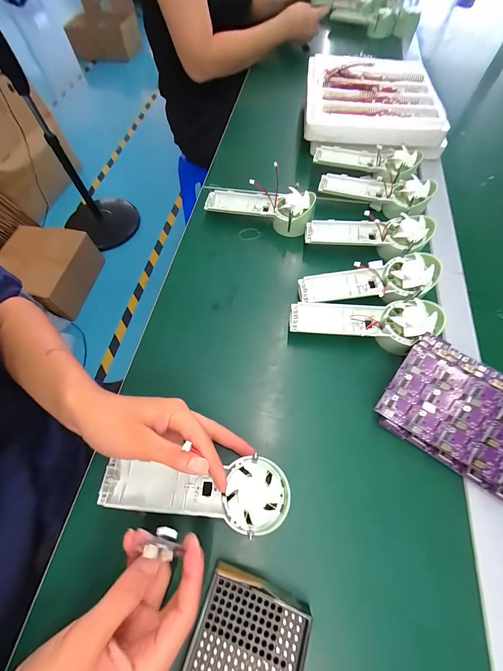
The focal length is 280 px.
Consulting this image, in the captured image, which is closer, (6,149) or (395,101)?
(395,101)

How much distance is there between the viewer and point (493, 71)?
3.792ft

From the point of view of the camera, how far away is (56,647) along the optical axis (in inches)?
6.93

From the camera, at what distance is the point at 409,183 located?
1.433ft

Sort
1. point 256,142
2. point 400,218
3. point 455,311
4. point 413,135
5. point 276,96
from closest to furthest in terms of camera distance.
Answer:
1. point 400,218
2. point 413,135
3. point 276,96
4. point 455,311
5. point 256,142

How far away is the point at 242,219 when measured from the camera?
455 millimetres

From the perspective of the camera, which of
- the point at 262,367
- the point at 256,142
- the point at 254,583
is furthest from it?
the point at 256,142

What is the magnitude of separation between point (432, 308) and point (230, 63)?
0.706m

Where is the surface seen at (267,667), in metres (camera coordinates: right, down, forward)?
(0.013, 0.266, 0.220)

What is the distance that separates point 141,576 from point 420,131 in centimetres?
69.7

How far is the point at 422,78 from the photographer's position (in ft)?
1.724

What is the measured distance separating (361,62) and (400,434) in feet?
2.394

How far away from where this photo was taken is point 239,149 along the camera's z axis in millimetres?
983

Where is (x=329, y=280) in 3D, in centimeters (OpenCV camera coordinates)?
(11.0, -7.7, 39.0)

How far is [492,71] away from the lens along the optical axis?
3.779 feet

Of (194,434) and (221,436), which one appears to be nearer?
(194,434)

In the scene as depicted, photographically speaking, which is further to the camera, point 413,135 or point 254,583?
point 413,135

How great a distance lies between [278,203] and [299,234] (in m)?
0.061

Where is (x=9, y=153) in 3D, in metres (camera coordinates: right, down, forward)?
(-1.121, -0.844, 1.275)

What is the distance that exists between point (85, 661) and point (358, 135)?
735 mm

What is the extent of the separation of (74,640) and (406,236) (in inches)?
20.63

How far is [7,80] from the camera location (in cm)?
98.2

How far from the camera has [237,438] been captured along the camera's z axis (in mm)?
300
